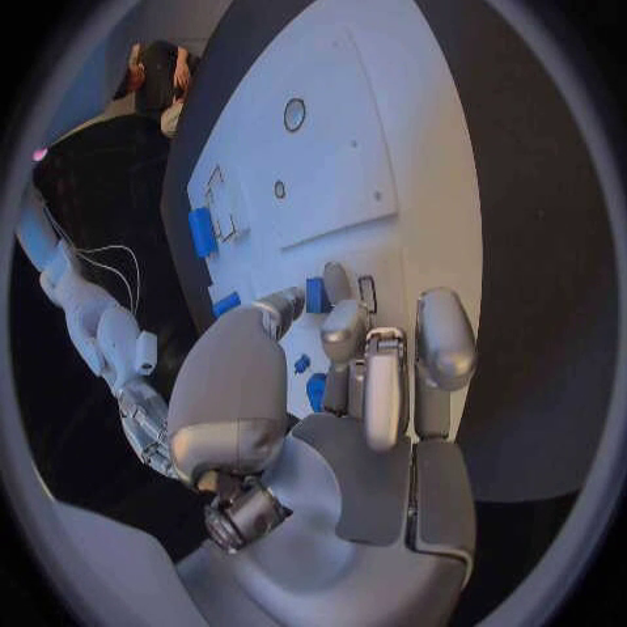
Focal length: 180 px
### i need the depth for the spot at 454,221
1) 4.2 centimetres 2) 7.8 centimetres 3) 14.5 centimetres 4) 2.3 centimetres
2

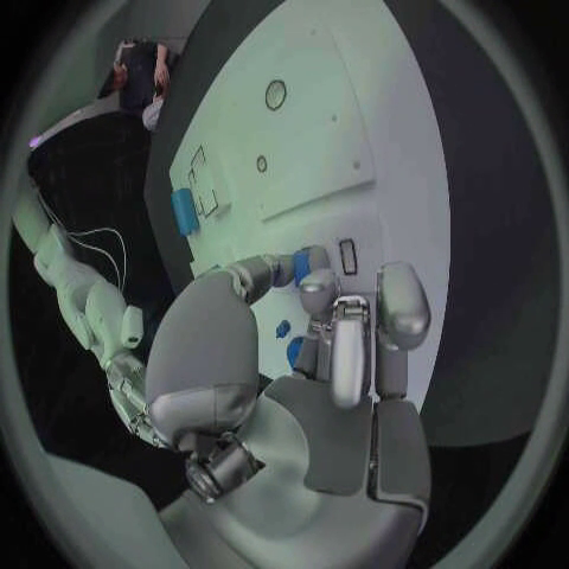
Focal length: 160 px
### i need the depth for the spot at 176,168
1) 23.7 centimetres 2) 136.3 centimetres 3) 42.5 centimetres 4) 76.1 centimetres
1

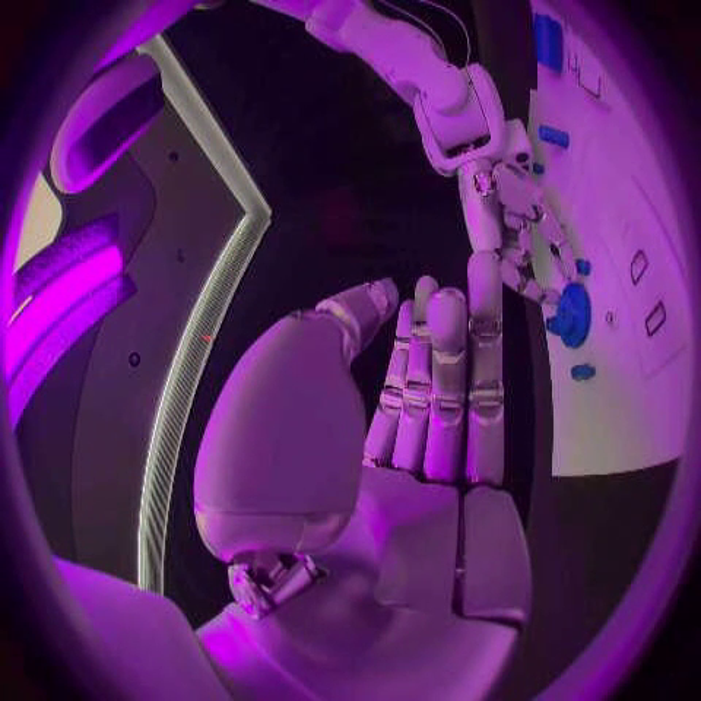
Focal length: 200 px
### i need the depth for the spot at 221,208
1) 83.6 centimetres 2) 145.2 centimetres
2

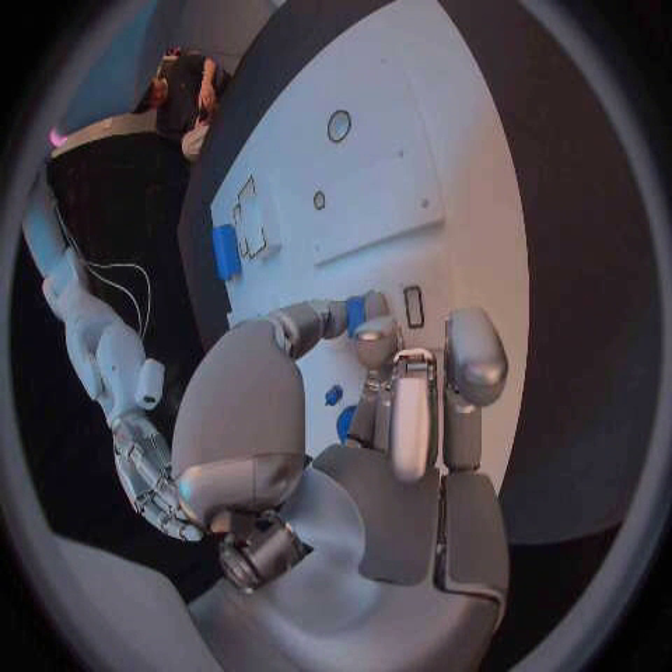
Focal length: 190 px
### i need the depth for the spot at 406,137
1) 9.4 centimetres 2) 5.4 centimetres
1

